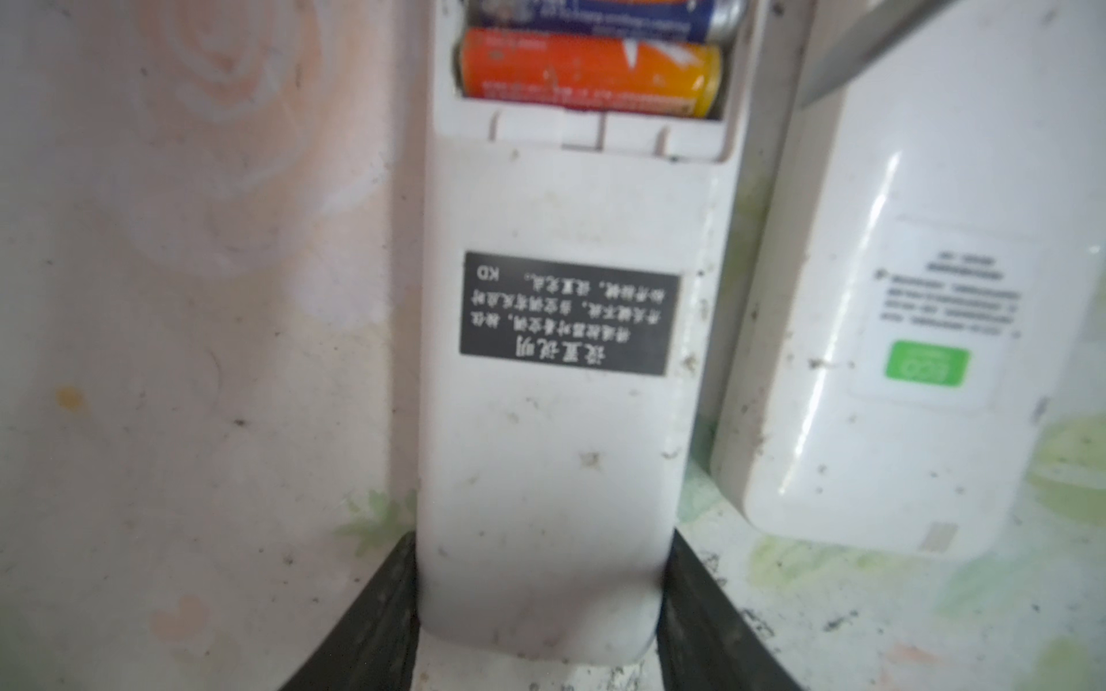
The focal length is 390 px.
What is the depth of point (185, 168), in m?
0.082
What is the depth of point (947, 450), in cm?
7.4
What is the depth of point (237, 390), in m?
0.090
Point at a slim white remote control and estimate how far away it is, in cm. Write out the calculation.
Pixel: (551, 419)
Opposite edges: (562, 660), (594, 112)
Apparent size = sqrt((594 - 562)^2 + (660 - 112)^2) = 549 px
True size ≈ 9.8 cm
Depth = focal length * true size / apparent size = 390 * 9.8 / 549 = 7.0 cm
